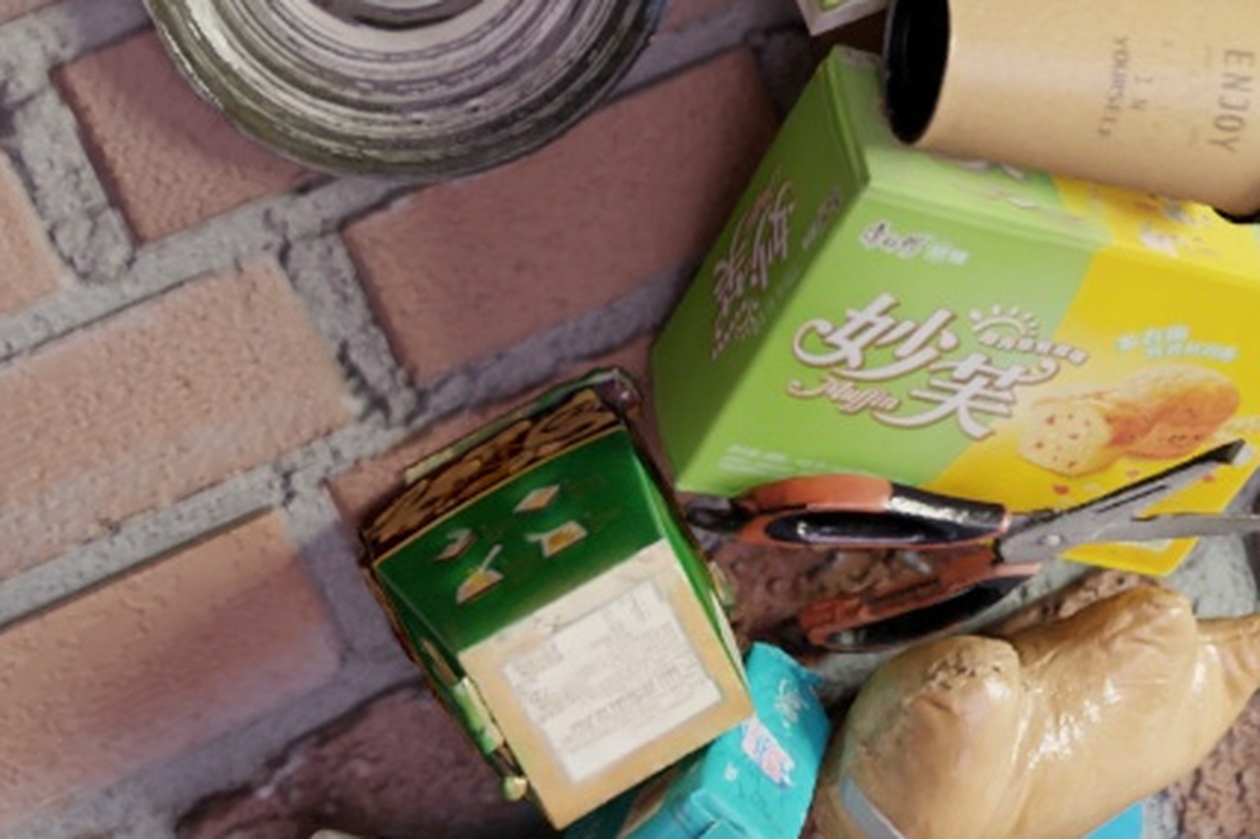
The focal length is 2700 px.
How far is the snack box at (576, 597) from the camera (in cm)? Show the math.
Edges: (468, 436), (652, 777)
Actual size ≈ 13.3 cm
Size in the image = sqrt((652 - 468)^2 + (777 - 436)^2) = 387 px
Distance = focal length * actual size / size in the image = 2700 * 13.3 / 387 = 92.8 cm
